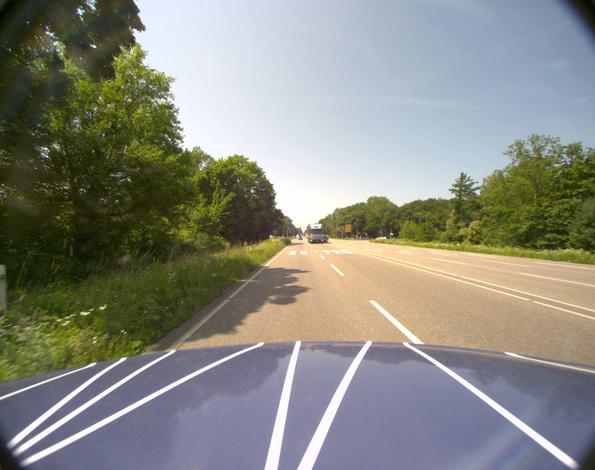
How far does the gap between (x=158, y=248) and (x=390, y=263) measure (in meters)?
16.7

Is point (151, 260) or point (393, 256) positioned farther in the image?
point (393, 256)

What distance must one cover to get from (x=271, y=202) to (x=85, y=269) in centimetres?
2807

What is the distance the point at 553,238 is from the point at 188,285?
38.8 meters

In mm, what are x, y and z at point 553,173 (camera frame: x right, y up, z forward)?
(31442, 7846, 25805)

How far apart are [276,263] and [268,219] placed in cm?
2411

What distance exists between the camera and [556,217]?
2483 centimetres

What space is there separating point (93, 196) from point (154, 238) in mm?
5974

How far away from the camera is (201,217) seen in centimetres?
2218

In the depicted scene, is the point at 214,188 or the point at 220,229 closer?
the point at 220,229

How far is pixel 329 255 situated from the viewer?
17.1 m

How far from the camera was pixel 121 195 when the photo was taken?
385 inches

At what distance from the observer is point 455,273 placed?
923 cm

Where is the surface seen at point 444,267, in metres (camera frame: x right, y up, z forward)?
(7.57, -1.59, 10.86)

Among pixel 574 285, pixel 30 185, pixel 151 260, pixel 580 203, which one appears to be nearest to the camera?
pixel 574 285

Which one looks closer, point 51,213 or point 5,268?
point 5,268

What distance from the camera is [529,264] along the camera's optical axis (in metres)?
14.5

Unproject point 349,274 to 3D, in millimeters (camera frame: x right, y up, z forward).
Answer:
(2105, -1543, 8740)

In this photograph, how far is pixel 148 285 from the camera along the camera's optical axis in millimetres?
5033

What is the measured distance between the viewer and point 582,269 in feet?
40.2

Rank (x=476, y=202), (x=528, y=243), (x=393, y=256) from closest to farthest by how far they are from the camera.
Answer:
(x=393, y=256)
(x=528, y=243)
(x=476, y=202)

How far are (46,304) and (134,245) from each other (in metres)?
17.6

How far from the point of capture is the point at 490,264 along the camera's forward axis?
44.6 feet
